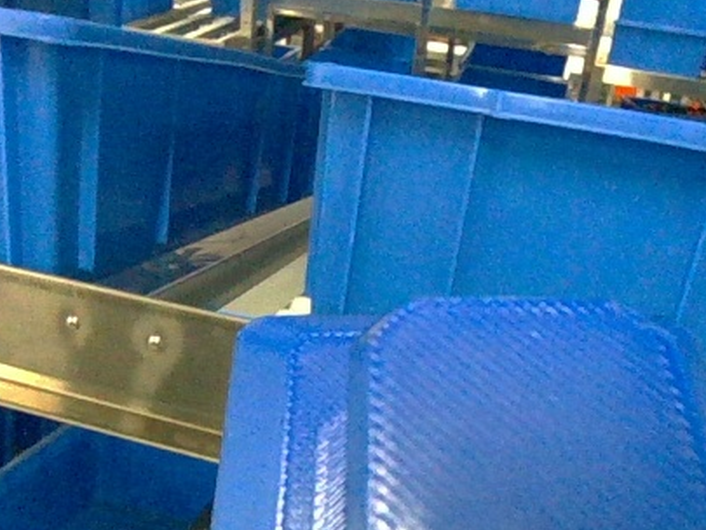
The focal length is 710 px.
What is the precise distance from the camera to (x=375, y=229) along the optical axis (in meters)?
0.44

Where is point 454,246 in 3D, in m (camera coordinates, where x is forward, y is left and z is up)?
(0.429, -0.061, 0.011)

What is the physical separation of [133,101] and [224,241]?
0.493ft

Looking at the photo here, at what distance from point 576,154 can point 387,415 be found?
36.1 cm

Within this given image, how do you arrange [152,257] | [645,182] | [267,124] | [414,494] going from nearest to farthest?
1. [414,494]
2. [645,182]
3. [152,257]
4. [267,124]

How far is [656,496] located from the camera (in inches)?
2.45

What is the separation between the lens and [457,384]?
2.72 inches

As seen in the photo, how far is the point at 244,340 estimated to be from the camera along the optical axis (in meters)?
0.07

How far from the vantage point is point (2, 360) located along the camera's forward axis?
45.8cm

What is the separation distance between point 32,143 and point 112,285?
0.10 meters

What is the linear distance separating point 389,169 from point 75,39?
0.19m

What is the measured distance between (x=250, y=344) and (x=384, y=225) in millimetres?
369

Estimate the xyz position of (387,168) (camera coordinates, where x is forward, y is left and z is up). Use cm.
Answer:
(43.1, -2.1, 5.8)

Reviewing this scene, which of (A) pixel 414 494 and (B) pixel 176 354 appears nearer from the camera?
(A) pixel 414 494

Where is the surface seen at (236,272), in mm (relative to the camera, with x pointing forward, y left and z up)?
(546, 89, -7)

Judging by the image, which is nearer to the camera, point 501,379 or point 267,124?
point 501,379

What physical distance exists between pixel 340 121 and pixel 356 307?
0.381 ft

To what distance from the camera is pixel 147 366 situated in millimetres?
438

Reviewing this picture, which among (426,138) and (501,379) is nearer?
(501,379)

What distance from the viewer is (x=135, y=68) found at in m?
0.48

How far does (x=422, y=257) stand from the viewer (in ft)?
1.44

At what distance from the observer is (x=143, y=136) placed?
1.663ft

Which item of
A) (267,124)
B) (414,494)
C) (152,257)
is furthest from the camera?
(267,124)
